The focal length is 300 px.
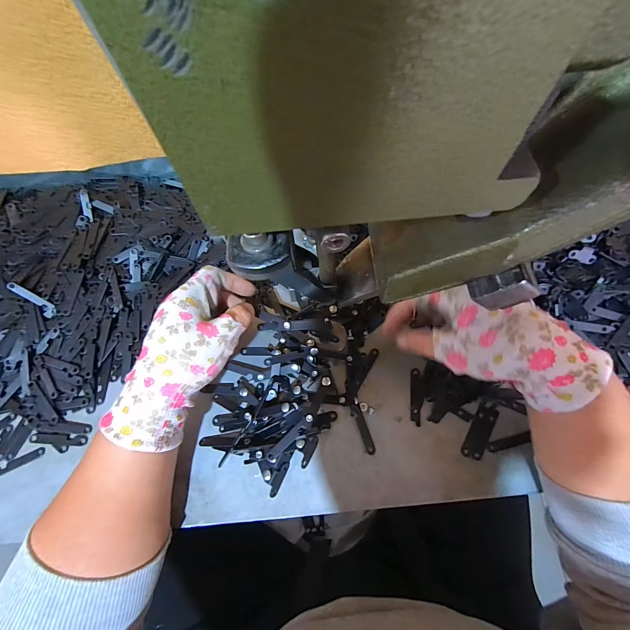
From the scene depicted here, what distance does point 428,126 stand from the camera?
0.210ft

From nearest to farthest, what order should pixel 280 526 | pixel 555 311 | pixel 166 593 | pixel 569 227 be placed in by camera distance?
1. pixel 569 227
2. pixel 555 311
3. pixel 166 593
4. pixel 280 526

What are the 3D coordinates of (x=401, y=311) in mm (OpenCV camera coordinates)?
(72, -3, 252)

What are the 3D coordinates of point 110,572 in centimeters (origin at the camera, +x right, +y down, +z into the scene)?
(-13.6, 17.1, 20.1)

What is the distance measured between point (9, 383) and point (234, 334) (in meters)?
0.25

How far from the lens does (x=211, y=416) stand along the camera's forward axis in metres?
0.29

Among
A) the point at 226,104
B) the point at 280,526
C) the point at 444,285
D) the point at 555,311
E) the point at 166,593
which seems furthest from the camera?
the point at 280,526

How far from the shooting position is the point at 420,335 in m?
0.26

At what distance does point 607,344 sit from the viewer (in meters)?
0.29

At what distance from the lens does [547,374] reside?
0.19 metres

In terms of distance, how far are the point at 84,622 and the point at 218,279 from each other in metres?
0.25

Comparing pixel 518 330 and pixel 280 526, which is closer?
pixel 518 330

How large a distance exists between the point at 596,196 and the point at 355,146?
0.07 metres

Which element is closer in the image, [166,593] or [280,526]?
[166,593]

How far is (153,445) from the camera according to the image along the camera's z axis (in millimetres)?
214

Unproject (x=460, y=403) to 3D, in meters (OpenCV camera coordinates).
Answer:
(0.137, 0.083, 0.285)

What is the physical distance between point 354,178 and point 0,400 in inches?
15.98

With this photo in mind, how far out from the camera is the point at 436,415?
284 millimetres

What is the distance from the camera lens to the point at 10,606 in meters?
0.19

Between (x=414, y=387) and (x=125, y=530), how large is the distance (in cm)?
25.6

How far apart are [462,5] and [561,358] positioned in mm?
210

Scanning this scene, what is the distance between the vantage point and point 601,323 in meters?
0.30

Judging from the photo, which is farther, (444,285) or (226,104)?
(444,285)
